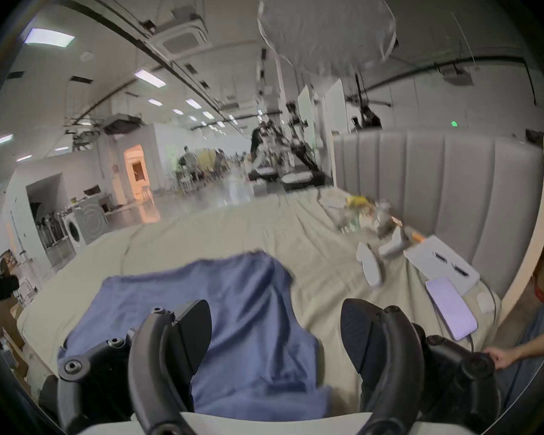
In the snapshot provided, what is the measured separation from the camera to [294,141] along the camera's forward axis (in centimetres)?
255.4

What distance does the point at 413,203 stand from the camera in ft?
1.594

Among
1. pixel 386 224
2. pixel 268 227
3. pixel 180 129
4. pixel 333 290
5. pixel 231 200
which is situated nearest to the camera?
pixel 333 290

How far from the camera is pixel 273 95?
6.348m

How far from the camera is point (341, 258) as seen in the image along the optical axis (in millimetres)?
459

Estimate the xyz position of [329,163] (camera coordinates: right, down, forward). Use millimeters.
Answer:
(1219, -1165, 3529)

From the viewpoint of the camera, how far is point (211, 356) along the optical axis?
9.56 inches

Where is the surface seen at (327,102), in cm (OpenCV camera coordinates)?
(103.7, -219.8, 279.2)

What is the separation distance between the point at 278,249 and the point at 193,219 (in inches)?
25.90

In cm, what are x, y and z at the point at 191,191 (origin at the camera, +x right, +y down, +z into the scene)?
(-256.3, -83.9, 522.7)

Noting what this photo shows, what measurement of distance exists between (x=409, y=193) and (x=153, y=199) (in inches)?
267.58

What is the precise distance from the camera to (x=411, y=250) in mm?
402

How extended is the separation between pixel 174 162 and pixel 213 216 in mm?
7101

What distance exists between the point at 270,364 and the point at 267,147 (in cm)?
428.6

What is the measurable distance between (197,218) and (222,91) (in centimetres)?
802.5

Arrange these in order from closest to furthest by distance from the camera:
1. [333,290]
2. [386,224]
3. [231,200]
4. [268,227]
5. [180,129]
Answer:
[333,290]
[386,224]
[268,227]
[231,200]
[180,129]

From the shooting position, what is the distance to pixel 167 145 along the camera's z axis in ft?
20.137

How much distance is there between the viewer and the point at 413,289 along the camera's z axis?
0.949 feet

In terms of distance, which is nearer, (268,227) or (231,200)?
(268,227)

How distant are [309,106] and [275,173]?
1.771m

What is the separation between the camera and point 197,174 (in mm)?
5927

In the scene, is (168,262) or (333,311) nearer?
(333,311)

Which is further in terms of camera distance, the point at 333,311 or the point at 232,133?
the point at 232,133
